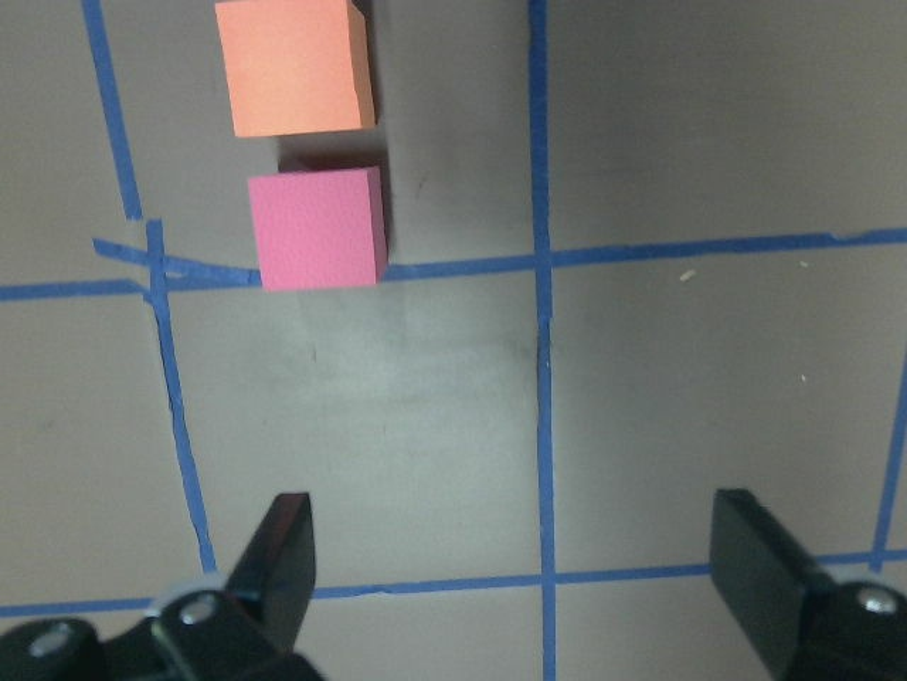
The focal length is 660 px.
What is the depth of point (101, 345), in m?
0.417
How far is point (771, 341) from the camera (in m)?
0.425
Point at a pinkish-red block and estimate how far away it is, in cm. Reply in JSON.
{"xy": [319, 220], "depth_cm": 33.8}
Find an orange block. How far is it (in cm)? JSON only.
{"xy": [294, 53], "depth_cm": 31.4}
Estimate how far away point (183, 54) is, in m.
0.364
